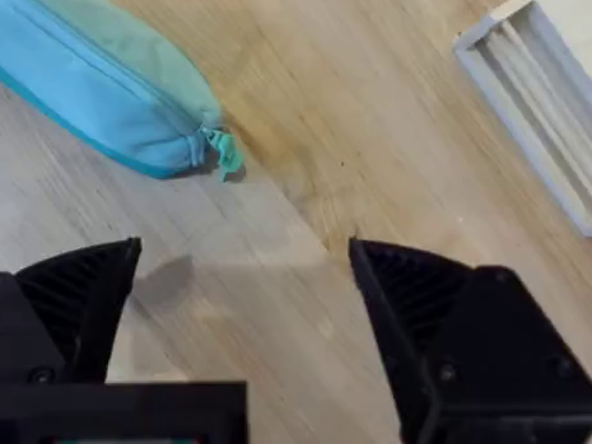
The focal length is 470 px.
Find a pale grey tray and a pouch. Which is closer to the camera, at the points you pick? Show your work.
Pale grey tray: at (560, 118), depth ≈ 35.5 cm
Pouch: at (84, 75), depth ≈ 25.6 cm
Depths: 25.6 < 35.5
Closer to the camera: pouch
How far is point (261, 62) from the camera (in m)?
0.36
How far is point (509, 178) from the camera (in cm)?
36.4
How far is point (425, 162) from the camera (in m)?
0.36
